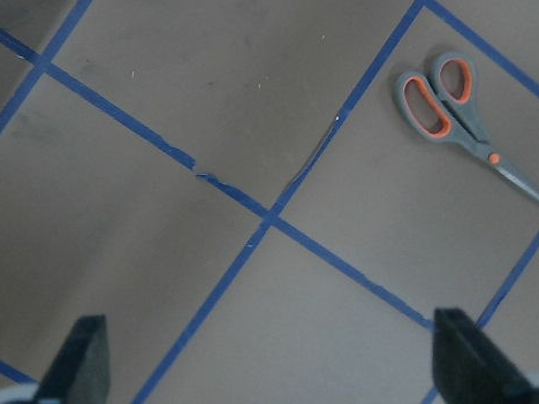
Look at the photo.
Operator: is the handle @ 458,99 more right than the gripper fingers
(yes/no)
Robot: yes
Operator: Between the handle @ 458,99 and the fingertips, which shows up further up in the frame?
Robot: In the frame, the handle @ 458,99 appears further up.
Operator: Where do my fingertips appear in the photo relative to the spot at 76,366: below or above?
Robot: The fingertips appear above the spot at 76,366 in the photo.
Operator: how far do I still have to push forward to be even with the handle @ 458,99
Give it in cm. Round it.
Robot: The handle @ 458,99: 33 cm.
